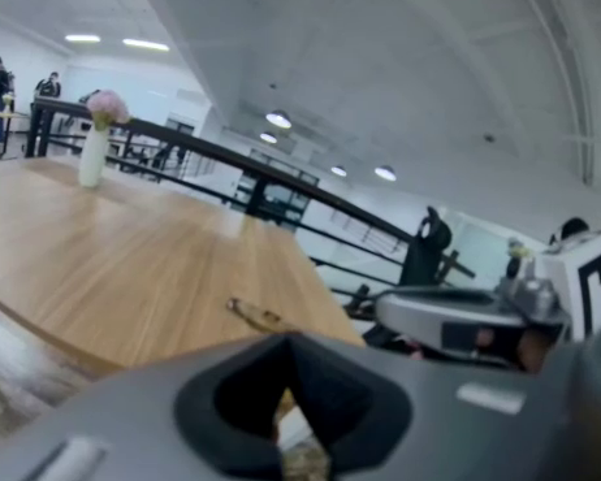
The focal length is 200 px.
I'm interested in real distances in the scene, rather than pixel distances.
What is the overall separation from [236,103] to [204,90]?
190.1 centimetres

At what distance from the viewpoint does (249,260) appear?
0.47 metres

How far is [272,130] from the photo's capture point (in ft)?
19.67

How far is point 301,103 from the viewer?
4220 mm

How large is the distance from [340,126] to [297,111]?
1.22 metres

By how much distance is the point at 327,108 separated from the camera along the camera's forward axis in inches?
164.44

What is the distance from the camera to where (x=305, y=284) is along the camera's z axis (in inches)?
19.36

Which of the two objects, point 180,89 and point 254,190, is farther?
point 180,89

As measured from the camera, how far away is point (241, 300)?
1.049 feet

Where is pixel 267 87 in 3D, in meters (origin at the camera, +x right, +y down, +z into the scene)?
(-0.727, -3.631, 3.877)

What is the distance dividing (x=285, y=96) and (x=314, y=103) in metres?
0.72

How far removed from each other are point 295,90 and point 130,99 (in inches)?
151.61

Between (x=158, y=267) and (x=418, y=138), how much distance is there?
216.60 inches

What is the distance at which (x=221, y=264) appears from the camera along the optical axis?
39.8 centimetres

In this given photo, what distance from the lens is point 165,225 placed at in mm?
433

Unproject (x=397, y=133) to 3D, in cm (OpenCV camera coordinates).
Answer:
(240.2, -259.1, 420.7)

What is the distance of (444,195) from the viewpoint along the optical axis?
18.768 feet

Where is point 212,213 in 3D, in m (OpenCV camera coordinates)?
(-0.326, -0.099, 0.681)

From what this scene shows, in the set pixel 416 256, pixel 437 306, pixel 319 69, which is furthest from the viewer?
pixel 319 69

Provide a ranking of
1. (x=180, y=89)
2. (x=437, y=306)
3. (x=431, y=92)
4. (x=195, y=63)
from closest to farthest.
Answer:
1. (x=437, y=306)
2. (x=195, y=63)
3. (x=431, y=92)
4. (x=180, y=89)

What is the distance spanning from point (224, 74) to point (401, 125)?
391.9 centimetres

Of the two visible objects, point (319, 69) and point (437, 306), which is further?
point (319, 69)

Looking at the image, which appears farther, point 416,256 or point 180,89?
point 180,89
